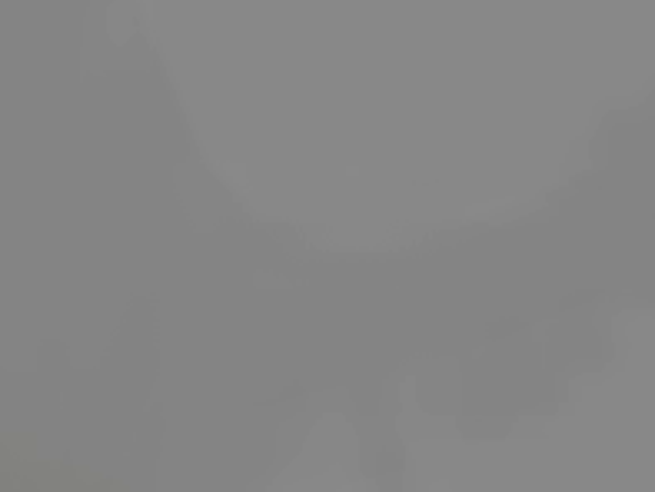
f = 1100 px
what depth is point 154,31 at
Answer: Point 154,31 is at a depth of 0.667 metres.
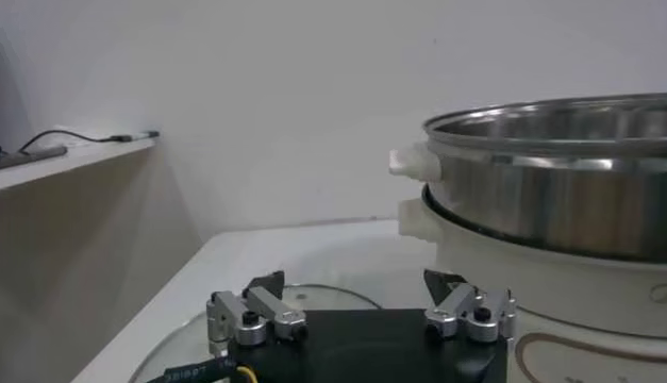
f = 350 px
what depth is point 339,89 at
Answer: Point 339,89 is at a depth of 0.637 metres.
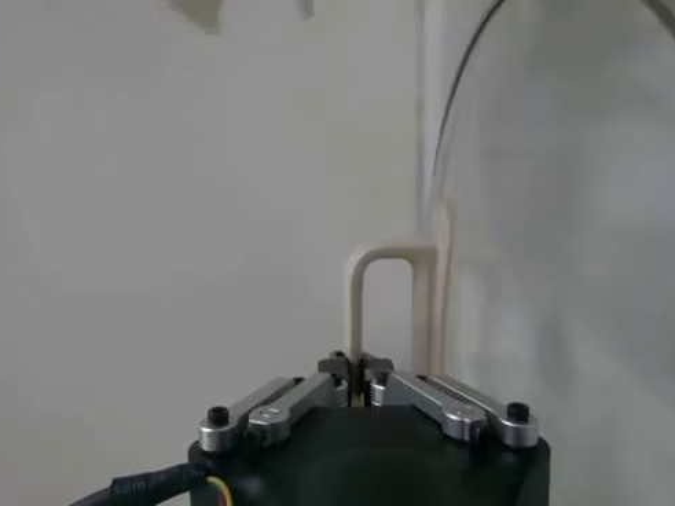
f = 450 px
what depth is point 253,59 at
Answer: Point 253,59 is at a depth of 0.540 metres.
